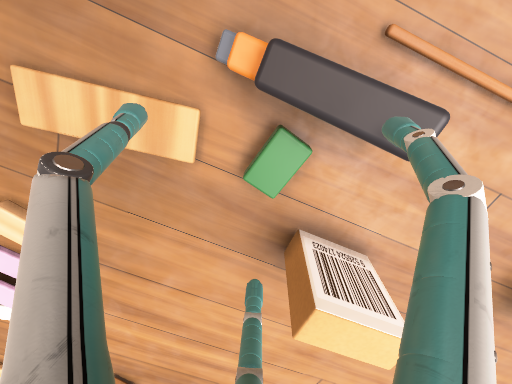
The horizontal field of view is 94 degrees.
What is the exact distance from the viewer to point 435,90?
0.271 metres

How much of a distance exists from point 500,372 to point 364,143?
0.575 meters

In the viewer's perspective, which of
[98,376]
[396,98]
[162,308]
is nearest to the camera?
[98,376]

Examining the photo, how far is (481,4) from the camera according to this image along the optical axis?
0.237 m

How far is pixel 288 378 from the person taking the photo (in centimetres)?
51.5

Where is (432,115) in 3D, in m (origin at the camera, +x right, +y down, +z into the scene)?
(0.132, -0.057, 0.178)

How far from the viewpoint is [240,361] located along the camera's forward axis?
138 mm

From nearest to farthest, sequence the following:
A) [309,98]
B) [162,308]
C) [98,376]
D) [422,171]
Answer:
[98,376] < [422,171] < [309,98] < [162,308]

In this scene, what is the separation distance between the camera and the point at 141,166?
325 millimetres

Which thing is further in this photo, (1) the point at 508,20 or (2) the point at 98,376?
(1) the point at 508,20

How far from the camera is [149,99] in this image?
279 mm

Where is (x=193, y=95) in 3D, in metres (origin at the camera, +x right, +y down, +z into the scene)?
(-0.074, -0.115, 0.284)

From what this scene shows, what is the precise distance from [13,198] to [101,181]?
0.477 feet

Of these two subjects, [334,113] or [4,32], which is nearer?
[334,113]

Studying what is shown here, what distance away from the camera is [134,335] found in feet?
1.562

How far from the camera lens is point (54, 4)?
0.828 ft

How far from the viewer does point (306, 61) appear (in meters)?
0.199

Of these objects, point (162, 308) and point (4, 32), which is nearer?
point (4, 32)

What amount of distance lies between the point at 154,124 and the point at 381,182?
30.1cm

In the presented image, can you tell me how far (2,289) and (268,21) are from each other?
58.0 cm

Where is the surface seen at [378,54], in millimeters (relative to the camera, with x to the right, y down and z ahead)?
(133, -149, 259)

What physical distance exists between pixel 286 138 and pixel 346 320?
0.199 meters

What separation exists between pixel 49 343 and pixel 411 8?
349 millimetres
